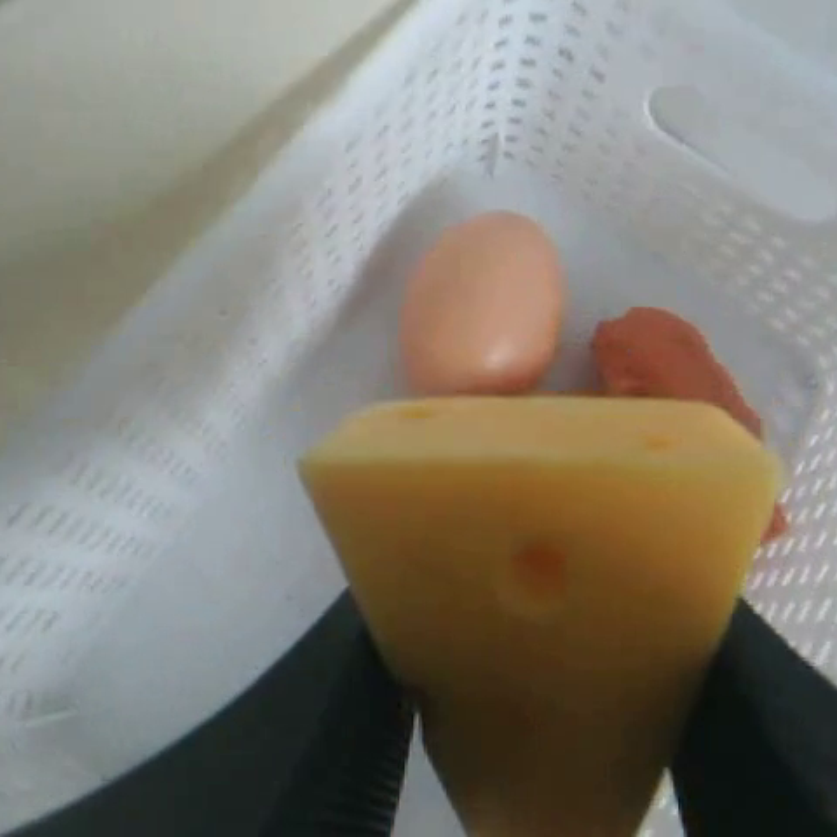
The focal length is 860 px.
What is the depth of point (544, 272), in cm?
21.1
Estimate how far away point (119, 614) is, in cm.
20.5
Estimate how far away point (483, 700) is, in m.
0.092
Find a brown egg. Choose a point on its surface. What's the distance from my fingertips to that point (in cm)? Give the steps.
Where the fingertips would meet: at (544, 625), depth ≈ 12.0 cm
Brown egg: at (485, 295), depth ≈ 20.6 cm
Ahead = object depth − fingertip depth = 20.6 − 12.0 = 8.6 cm
Right of the fingertips ≈ -1.3 cm
Down from the fingertips ≈ -5.5 cm
Distance = √(ahead² + right² + down²) = √(8.6² + (-1.3)² + (-5.5)²) = 10.3 cm
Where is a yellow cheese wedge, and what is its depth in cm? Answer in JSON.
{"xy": [546, 553], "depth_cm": 8.0}
